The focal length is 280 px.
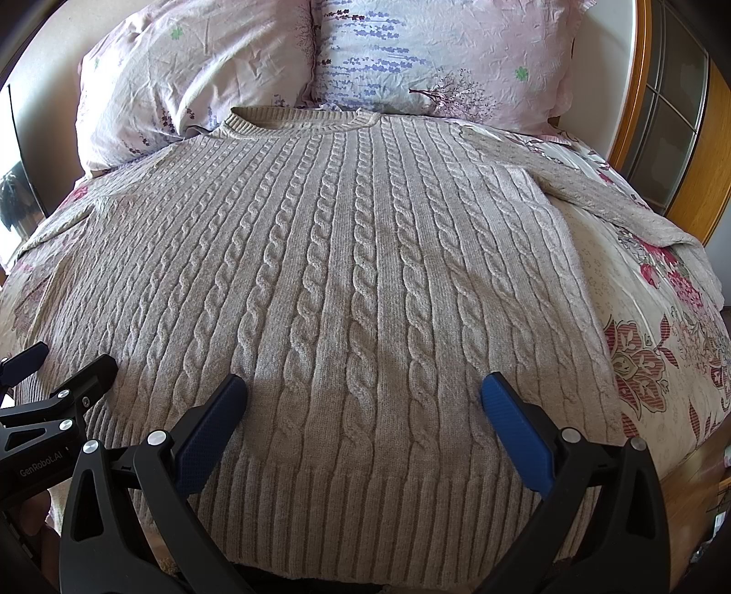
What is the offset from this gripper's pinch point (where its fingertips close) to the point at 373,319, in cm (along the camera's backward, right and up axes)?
(-0.4, 0.3, 2.6)

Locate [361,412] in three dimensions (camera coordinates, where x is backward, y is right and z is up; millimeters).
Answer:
(-105, -1, -46)

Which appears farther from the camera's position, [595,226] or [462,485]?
[595,226]

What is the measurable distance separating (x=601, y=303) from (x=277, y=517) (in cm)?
22.0

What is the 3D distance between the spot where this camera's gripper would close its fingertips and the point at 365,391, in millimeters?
19

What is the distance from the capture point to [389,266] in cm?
15.4

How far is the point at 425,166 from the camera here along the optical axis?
0.240 metres

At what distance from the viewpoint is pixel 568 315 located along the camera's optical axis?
0.433ft

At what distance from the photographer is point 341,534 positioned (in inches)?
2.91

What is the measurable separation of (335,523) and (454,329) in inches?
3.92

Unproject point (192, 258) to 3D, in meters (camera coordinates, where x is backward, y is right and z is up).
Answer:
(-0.159, -0.114, 0.025)

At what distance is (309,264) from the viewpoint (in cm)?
15.9

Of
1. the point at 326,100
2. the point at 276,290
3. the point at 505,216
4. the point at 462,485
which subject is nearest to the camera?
the point at 462,485

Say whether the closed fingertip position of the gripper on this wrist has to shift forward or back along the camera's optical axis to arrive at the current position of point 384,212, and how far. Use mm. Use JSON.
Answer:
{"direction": "forward", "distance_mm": 61}

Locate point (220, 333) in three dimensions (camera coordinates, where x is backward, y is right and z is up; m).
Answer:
(-0.125, -0.071, -0.018)

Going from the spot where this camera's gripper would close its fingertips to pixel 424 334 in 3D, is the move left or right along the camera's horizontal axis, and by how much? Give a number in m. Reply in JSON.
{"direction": "right", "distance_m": 0.026}

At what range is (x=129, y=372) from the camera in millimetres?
107

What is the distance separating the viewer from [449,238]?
0.173 m

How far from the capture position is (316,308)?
137 millimetres

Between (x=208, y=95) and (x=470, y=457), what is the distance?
0.490 m

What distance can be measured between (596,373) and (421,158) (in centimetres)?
24.0

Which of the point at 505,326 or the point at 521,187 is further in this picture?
the point at 521,187

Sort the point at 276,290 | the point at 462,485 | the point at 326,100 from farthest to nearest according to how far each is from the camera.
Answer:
1. the point at 326,100
2. the point at 276,290
3. the point at 462,485

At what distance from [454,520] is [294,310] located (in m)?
0.118

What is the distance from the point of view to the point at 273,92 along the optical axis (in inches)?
12.14

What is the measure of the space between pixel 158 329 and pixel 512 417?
172mm

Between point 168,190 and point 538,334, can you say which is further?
point 168,190
